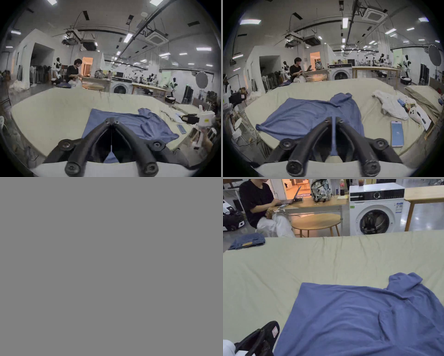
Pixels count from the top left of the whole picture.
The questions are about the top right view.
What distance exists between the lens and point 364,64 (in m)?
7.410

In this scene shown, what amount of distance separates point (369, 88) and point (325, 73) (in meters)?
1.458

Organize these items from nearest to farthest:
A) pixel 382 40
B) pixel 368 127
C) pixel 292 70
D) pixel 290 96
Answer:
pixel 368 127 < pixel 290 96 < pixel 292 70 < pixel 382 40

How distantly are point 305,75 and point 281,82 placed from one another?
3.814 m

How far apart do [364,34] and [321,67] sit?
9.284 meters

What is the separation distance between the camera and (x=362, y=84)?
2.700 ft

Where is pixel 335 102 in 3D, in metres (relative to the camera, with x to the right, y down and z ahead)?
(0.013, 0.103, 0.462)

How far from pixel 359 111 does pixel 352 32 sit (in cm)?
1009.8

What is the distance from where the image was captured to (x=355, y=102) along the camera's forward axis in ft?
1.438

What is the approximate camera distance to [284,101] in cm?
54.3

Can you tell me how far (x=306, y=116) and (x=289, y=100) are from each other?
1.113 feet

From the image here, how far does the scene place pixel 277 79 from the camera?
3.789 meters

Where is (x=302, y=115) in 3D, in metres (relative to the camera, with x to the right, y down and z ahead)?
(-0.205, 0.177, 0.376)

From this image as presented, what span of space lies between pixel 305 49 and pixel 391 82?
7.843 m

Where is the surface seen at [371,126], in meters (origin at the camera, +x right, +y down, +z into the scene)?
(0.187, 0.188, 0.253)

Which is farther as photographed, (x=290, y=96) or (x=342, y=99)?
(x=290, y=96)

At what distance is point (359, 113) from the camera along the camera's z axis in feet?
1.104

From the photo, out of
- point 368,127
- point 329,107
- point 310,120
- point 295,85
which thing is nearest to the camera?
point 368,127

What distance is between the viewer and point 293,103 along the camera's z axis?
512 mm

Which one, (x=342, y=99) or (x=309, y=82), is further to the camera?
(x=309, y=82)

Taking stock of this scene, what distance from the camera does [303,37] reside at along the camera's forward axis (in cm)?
445.1

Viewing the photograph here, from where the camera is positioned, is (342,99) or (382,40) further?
(382,40)

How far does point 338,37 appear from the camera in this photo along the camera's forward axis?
6.813 m
